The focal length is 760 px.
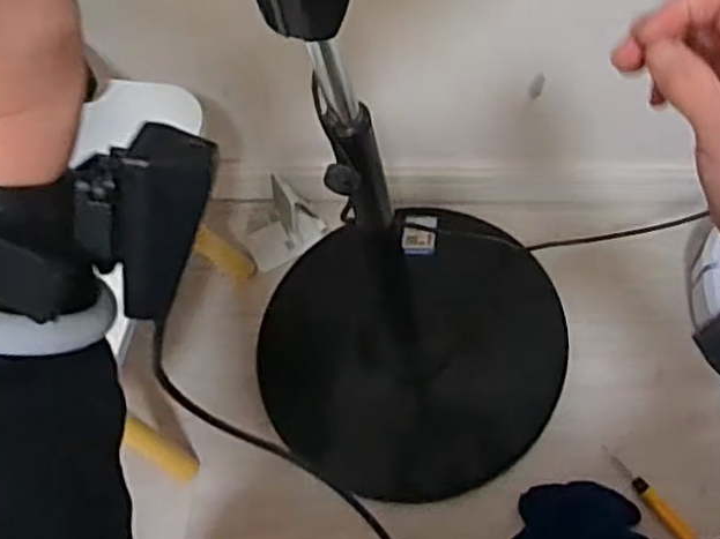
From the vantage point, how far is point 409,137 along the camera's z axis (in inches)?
36.67

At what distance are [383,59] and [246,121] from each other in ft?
0.640

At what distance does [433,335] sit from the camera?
3.115ft

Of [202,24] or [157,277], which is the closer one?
[157,277]

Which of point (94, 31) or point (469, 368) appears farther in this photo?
point (469, 368)

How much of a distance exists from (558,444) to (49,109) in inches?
28.30

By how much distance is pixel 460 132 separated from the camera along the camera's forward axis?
0.920 metres

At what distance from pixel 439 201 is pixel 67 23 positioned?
0.788m

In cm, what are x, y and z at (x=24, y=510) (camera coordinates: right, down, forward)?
(-12.0, 8.8, 29.3)

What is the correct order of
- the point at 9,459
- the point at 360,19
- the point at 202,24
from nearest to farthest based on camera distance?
the point at 9,459 < the point at 360,19 < the point at 202,24

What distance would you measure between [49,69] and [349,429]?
31.98 inches

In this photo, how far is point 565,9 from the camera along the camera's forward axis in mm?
742

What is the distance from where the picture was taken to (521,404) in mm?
910

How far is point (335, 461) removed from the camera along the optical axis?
1004 mm

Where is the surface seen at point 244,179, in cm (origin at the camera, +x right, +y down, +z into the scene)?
(-13.8, -11.1, 96.6)

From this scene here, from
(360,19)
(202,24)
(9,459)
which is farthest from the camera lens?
(202,24)

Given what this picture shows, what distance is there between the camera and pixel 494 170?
3.136 ft

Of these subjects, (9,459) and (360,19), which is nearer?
(9,459)

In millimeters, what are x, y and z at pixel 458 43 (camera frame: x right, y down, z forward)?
(108, -243, 812)

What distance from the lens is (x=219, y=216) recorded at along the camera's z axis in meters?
1.033

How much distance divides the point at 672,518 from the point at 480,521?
0.210m

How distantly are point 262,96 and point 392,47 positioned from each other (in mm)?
185

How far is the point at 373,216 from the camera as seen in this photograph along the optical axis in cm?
64.4
